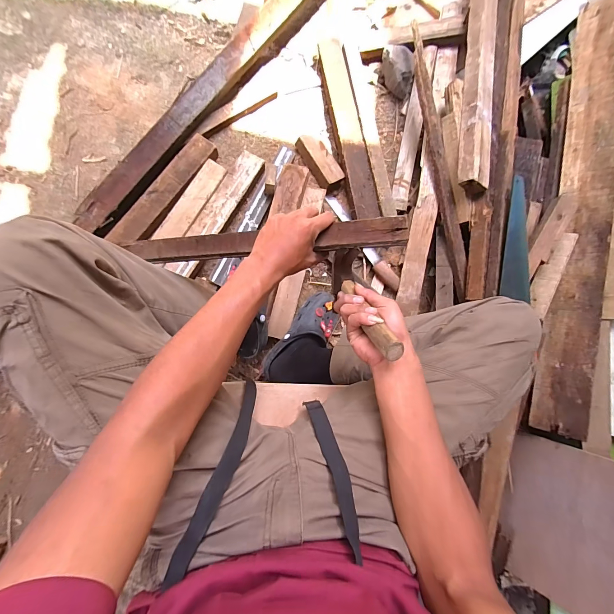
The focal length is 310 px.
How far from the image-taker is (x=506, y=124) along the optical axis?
760 millimetres

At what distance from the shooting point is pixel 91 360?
1.033 feet

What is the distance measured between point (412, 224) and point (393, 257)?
0.098m

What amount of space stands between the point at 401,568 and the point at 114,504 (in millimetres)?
306

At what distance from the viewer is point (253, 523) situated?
32.2 cm

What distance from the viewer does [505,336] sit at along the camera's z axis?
47.2 cm

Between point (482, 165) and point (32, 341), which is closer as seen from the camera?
point (32, 341)

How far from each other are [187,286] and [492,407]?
0.502 metres

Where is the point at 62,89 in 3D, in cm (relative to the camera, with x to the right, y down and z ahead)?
(-61.9, -55.0, 79.3)

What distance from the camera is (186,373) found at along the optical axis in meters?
0.297

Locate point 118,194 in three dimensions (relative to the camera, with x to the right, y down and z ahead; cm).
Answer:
(-43.8, -26.1, 72.6)

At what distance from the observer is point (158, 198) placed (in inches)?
29.66

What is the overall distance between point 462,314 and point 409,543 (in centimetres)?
34.0

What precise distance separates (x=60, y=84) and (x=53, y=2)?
0.797ft

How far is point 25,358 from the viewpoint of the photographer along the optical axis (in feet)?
0.955

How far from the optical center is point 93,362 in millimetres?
316

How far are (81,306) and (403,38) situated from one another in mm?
1045

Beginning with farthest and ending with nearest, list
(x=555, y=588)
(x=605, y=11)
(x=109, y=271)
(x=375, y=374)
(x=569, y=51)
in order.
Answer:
(x=569, y=51) → (x=605, y=11) → (x=555, y=588) → (x=375, y=374) → (x=109, y=271)

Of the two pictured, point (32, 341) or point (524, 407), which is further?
point (524, 407)

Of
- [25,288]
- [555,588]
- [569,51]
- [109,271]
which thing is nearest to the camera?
[25,288]

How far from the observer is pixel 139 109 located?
81.0 centimetres

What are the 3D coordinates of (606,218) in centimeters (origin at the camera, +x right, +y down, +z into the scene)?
(64.8, -19.1, 67.9)

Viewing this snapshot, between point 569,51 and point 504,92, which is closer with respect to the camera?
point 504,92
